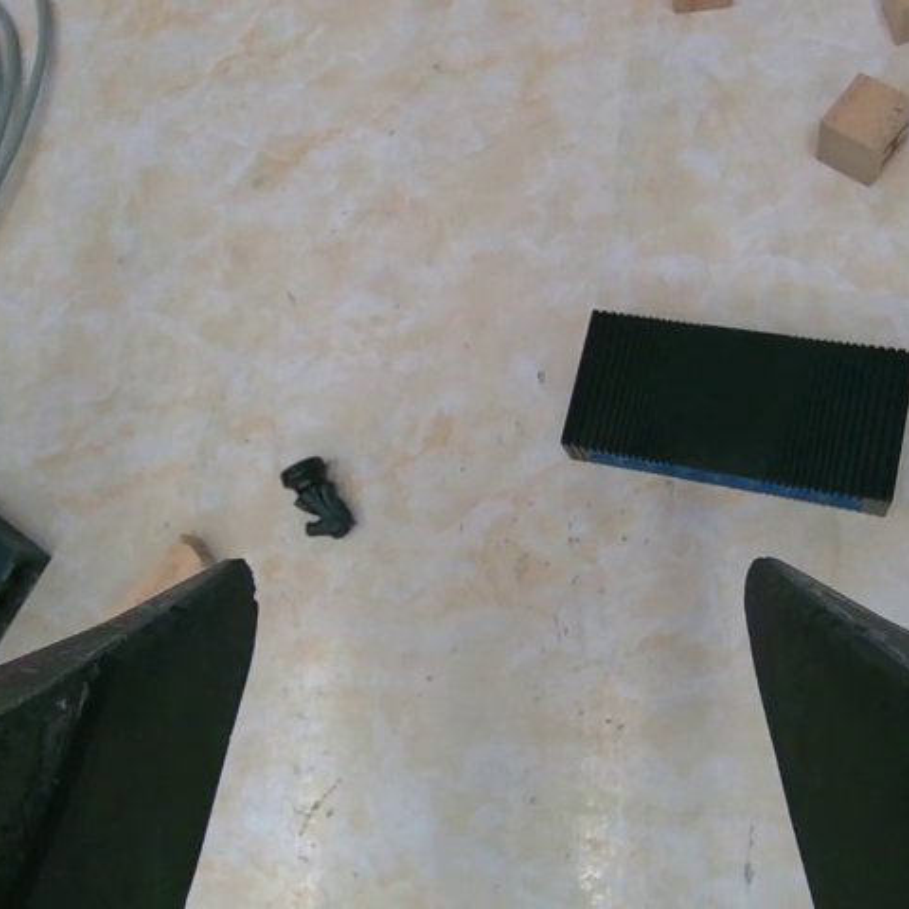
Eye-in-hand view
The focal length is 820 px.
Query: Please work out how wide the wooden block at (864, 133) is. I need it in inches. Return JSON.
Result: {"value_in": 1.4}
